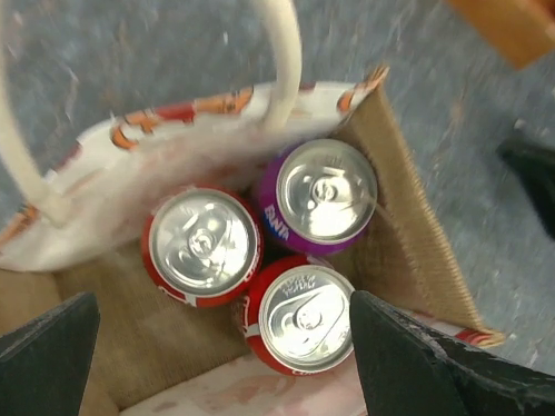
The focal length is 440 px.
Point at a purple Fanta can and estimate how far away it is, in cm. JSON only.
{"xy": [316, 191], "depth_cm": 22.7}
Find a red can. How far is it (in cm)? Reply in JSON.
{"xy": [202, 243], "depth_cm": 21.7}
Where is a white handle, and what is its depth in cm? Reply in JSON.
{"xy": [12, 148], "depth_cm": 14.6}
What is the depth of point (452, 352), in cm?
9.1
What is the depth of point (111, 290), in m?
0.318
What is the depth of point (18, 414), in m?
0.092
